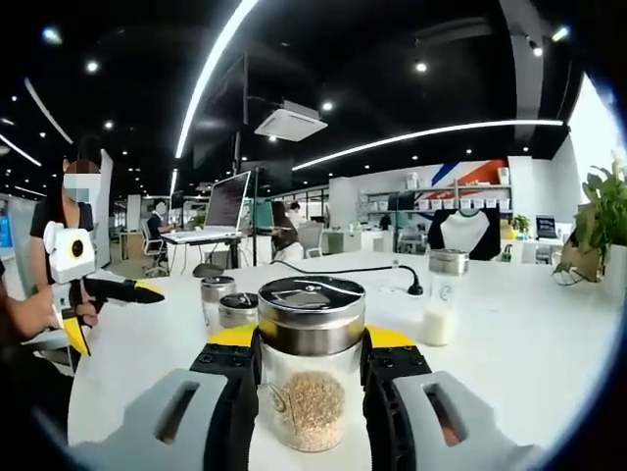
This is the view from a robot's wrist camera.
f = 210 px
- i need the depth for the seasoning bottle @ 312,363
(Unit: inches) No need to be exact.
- Approx. 3 in
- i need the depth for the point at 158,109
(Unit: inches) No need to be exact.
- Approx. 91 in
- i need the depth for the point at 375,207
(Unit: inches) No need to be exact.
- Approx. 213 in
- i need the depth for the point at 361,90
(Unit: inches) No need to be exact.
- Approx. 97 in
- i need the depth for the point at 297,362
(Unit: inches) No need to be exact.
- Approx. 3 in
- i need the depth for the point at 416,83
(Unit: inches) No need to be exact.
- Approx. 81 in
